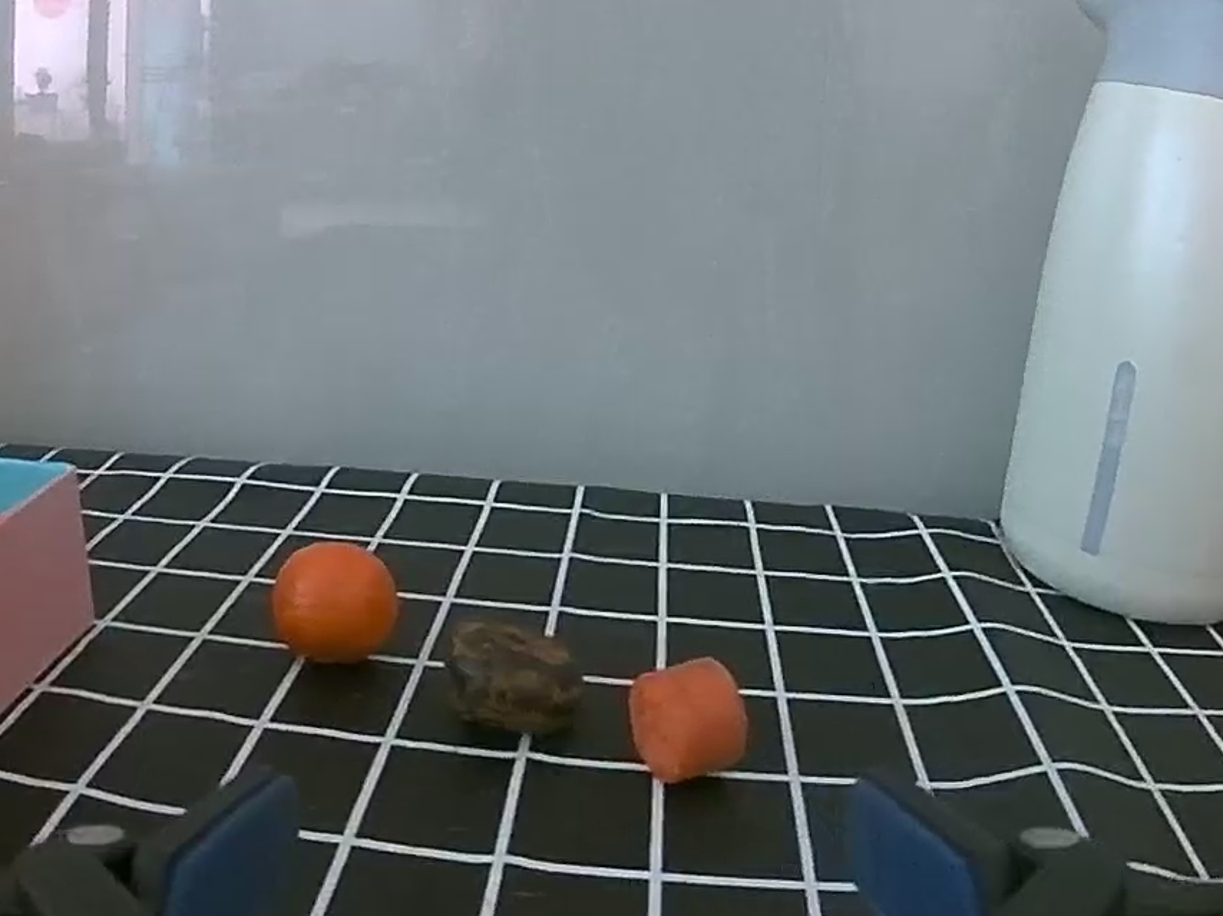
Judging by the image, how wide do you think the orange stub is, in millimetres?
33 mm.
distance camera the orange stub
(Unit: millimetres)
279 mm.
Depth to the black checked cloth, please. (Unit: millimetres)
276 mm.
